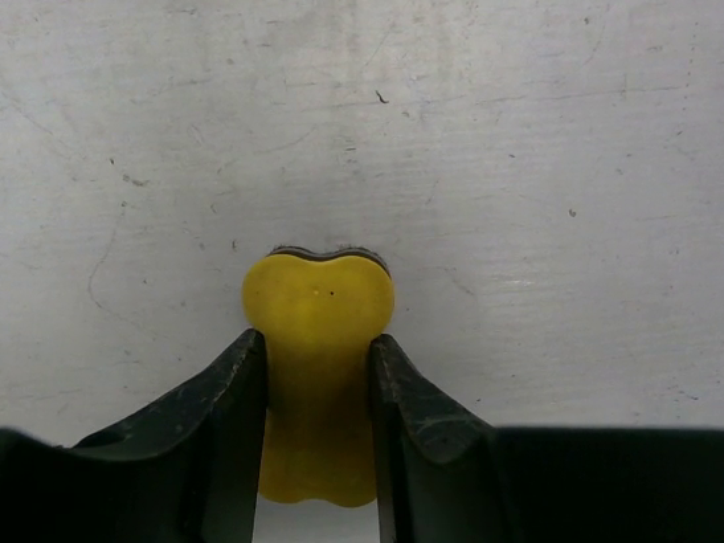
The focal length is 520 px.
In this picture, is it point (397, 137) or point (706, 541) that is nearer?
point (706, 541)

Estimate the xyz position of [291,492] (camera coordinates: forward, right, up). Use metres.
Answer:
(0.141, -0.019, -0.061)

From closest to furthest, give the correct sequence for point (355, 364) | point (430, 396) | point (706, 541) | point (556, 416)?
1. point (706, 541)
2. point (430, 396)
3. point (355, 364)
4. point (556, 416)

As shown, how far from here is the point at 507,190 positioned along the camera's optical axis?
0.481ft

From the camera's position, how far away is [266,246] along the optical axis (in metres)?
0.149

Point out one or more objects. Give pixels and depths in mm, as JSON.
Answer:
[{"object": "small yellow peanut-shaped eraser", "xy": [319, 301], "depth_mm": 130}]

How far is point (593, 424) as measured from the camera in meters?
0.162

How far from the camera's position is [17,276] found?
0.150m

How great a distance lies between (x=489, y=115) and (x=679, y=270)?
0.071 m

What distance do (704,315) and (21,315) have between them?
0.669ft

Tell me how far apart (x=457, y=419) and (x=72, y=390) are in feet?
0.426

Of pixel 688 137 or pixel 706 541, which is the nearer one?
pixel 706 541

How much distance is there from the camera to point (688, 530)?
31 mm

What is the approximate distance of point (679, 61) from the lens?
14.0 centimetres

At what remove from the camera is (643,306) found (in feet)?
0.505

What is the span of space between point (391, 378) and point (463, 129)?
7.4 centimetres

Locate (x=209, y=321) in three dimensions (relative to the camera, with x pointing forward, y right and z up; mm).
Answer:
(153, -45, -15)

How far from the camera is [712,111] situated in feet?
0.469
